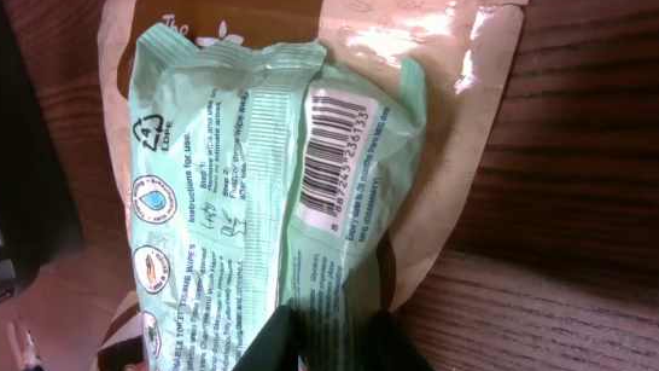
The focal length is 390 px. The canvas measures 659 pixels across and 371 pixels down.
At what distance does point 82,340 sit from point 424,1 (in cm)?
46.9

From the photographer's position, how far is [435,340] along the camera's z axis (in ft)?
0.401

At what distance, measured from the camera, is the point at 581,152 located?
0.270 ft

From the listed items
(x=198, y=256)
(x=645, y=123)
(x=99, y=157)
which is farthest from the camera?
(x=99, y=157)

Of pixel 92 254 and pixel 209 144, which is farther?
pixel 92 254

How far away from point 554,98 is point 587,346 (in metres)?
0.061

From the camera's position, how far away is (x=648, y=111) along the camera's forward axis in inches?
2.88

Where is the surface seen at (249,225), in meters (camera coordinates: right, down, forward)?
(-0.018, 0.009, 0.091)

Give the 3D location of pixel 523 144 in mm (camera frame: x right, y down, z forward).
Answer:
(45, -10, 89)

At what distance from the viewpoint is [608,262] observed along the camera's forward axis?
0.279 feet

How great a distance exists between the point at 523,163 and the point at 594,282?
1.26 inches

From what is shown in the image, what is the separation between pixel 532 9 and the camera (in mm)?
80

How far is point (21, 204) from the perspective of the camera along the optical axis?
10.63 inches

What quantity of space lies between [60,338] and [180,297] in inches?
19.44

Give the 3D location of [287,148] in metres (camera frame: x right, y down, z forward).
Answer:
(-0.009, -0.008, 0.084)

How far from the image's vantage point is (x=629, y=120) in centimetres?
7.5

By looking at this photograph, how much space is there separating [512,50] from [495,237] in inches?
1.84

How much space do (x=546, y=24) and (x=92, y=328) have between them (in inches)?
16.98

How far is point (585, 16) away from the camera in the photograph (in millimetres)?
75

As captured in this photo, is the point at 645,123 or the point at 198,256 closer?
the point at 645,123

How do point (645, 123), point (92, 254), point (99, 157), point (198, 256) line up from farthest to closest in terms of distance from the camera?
point (92, 254)
point (99, 157)
point (198, 256)
point (645, 123)

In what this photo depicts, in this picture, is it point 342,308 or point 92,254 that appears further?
point 92,254

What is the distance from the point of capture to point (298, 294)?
0.087 metres
